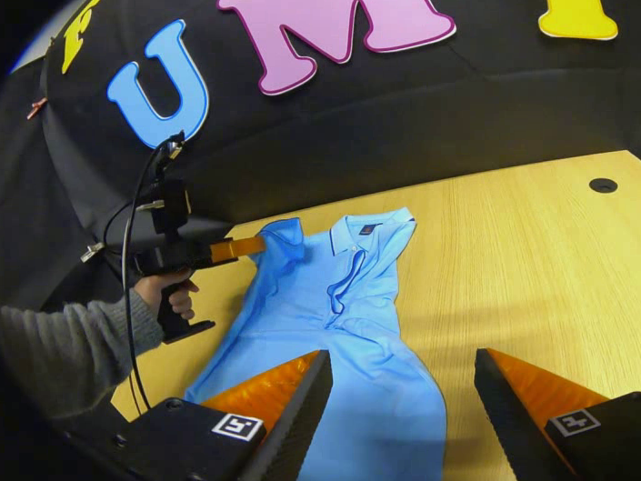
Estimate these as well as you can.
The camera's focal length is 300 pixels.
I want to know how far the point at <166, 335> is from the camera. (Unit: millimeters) 353 millimeters.
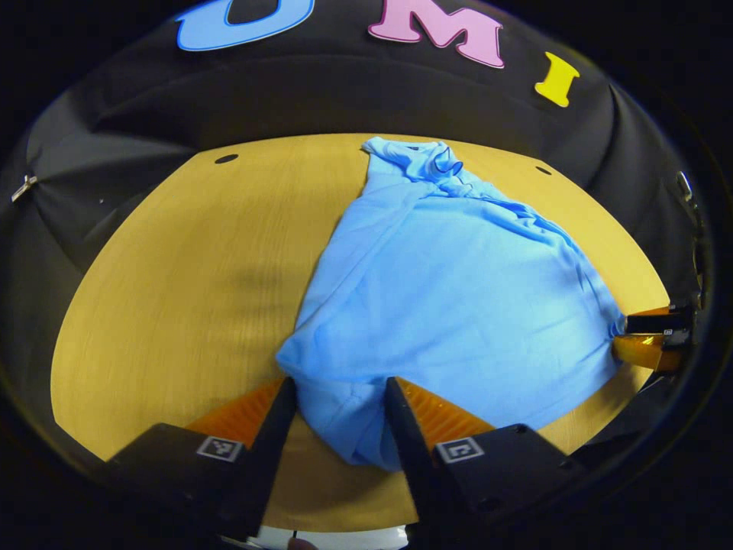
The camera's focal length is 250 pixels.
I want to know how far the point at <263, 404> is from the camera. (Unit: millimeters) 98 millimeters.
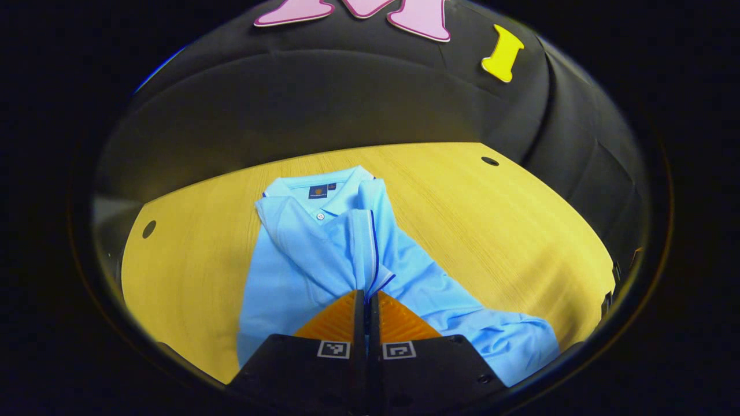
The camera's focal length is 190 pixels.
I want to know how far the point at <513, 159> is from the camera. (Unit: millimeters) 559 millimeters.
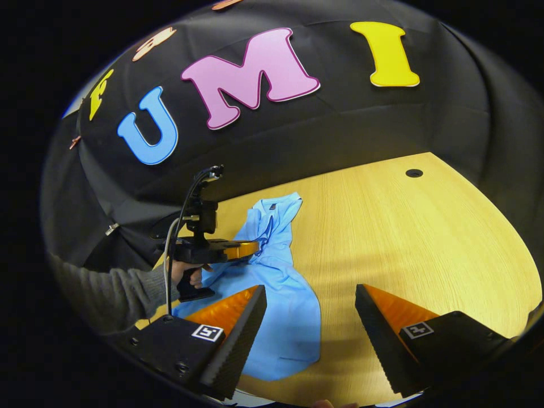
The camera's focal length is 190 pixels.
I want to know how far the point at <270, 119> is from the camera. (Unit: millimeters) 498 millimeters.
